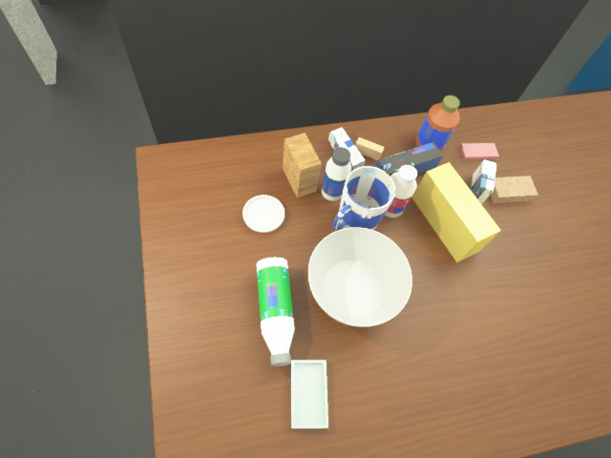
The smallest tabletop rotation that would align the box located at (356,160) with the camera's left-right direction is 61°.
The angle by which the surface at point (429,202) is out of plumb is 0°.
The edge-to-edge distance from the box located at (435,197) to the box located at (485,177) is 51 millimeters.
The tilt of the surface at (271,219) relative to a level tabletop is 0°.
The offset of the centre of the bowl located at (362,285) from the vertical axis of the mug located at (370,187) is 140 millimeters.
